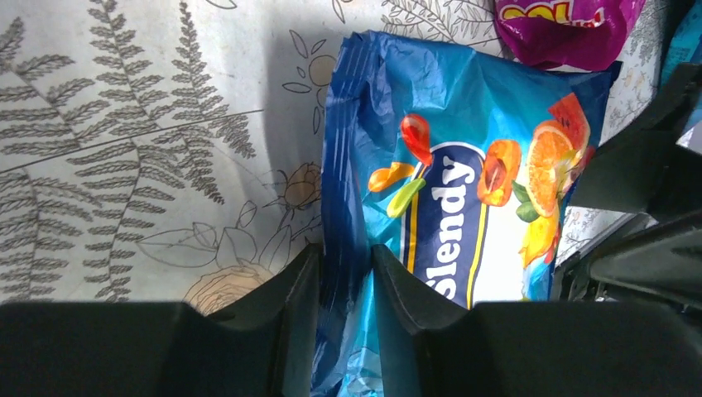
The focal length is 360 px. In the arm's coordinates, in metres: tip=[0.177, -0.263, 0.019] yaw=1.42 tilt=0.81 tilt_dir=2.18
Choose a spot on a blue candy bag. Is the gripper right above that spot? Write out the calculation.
Blue candy bag: pixel (461, 138)
Going straight down, the gripper lands at: (333, 238)
Gap right in the image ~ 0.039 m
Gap up in the image ~ 0.045 m
Image right, in the arm's axes = (cos(yaw), sin(yaw)) = (cos(1.42), sin(1.42)) = (0.150, 0.989)
Image up, in the arm's axes = (-sin(yaw), cos(yaw)) = (-0.989, 0.150)
Move = gap right * image right + gap up * image up = 0.039 * (0.150, 0.989) + 0.045 * (-0.989, 0.150) = (-0.039, 0.045) m
Target = tip + move = (0.177, -0.263) + (-0.039, 0.045) = (0.138, -0.218) m
Length of the move = sqrt((-0.039)**2 + 0.045**2) = 0.060 m
Lined up (within 0.02 m)? 0.060 >= 0.02, so no
